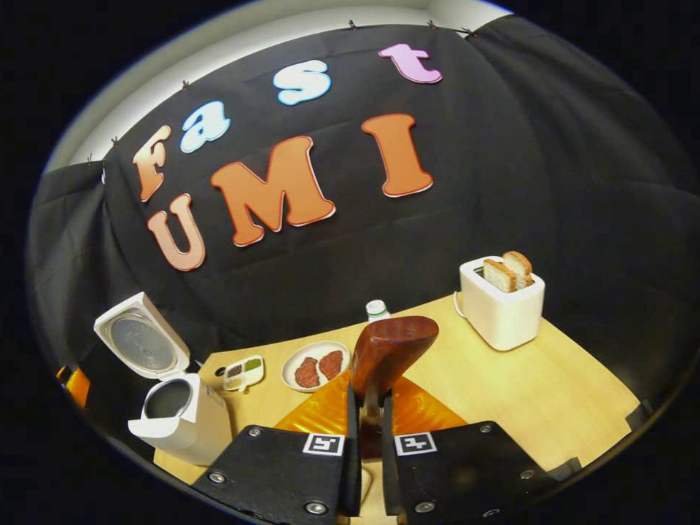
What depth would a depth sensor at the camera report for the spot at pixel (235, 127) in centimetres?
57.3 cm
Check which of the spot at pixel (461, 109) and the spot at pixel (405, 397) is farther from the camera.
the spot at pixel (461, 109)
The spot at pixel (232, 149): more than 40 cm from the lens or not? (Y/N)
Y
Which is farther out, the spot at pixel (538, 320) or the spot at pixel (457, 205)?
the spot at pixel (457, 205)
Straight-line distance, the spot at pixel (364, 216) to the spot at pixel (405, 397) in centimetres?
62.5 cm
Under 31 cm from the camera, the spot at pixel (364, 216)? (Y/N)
N
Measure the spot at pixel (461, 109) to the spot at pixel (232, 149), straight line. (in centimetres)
75.8 cm
